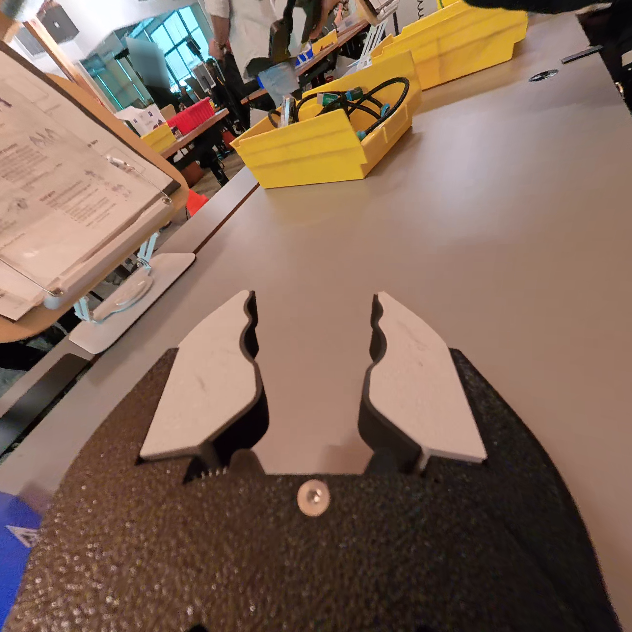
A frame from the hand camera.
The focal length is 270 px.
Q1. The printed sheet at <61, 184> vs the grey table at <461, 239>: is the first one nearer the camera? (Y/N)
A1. N

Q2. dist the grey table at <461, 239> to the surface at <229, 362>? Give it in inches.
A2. 10 inches

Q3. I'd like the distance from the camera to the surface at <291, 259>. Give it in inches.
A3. 14 inches

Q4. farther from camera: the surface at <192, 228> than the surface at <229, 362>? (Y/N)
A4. Y

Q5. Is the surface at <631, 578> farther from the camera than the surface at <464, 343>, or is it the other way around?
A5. the surface at <464, 343>

